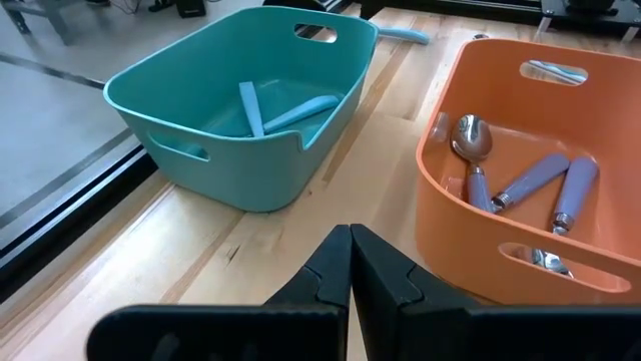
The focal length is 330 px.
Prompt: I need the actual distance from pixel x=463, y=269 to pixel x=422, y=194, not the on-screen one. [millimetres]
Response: Close to 49 mm.

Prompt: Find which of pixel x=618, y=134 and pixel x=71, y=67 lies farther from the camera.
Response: Probably pixel x=71, y=67.

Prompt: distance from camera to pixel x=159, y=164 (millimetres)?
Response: Pixel x=159, y=164 sits about 236 mm away.

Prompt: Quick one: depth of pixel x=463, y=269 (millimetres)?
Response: Maybe 174 mm.

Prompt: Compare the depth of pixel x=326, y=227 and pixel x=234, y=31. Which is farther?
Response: Pixel x=234, y=31.

